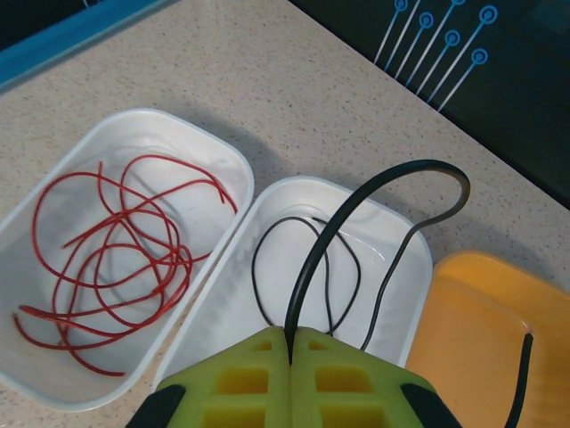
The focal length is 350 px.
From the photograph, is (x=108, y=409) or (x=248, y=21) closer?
(x=108, y=409)

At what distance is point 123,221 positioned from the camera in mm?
351

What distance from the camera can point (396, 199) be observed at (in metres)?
0.398

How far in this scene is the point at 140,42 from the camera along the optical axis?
0.452 m

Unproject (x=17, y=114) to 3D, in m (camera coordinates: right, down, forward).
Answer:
(-0.305, -0.117, 0.391)

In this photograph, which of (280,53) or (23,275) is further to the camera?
(280,53)

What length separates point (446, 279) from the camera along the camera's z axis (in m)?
0.347

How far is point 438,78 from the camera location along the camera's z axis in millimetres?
433

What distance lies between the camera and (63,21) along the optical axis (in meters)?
0.465

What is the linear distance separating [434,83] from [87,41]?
450 millimetres

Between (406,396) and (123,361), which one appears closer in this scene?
(406,396)

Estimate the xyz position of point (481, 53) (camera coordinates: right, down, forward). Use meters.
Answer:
(0.215, -0.181, 0.380)

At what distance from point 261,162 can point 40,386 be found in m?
0.280

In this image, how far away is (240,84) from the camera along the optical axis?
441 millimetres

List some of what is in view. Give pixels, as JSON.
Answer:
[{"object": "black cable", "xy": [337, 219]}]

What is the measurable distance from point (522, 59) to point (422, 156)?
13.6 cm

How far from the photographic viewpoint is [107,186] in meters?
0.356

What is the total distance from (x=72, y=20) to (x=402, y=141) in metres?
0.468
